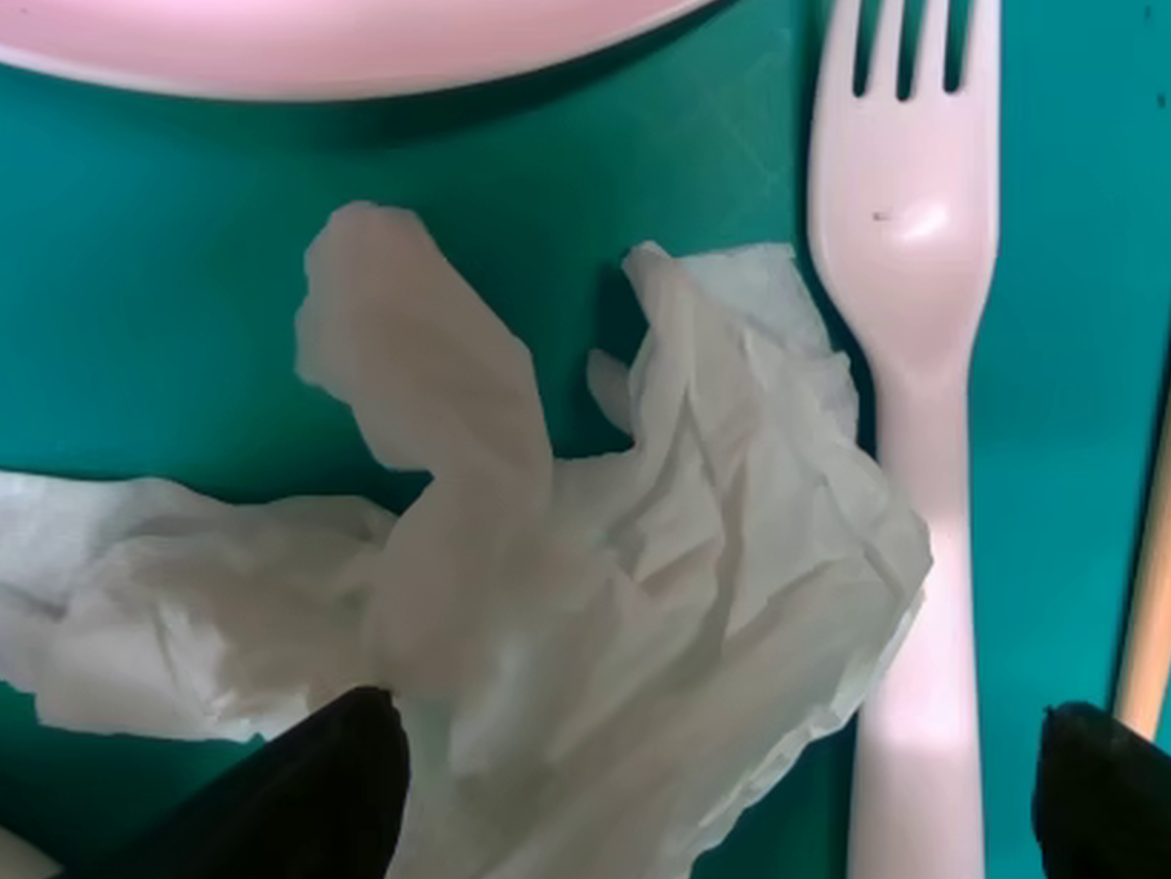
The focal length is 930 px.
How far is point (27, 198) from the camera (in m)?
0.108
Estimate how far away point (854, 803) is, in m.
0.138
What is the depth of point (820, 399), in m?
0.112
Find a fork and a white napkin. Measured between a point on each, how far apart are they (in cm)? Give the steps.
Fork: at (903, 150), depth ≈ 11.6 cm
White napkin: at (622, 617), depth ≈ 10.1 cm
Offset in the image plane ≈ 6.4 cm
Depth offset = 11.6 − 10.1 = 1.5 cm
Total distance = √(offset in the image plane² + depth offset²) = √(6.4² + 1.5²) = 6.6 cm
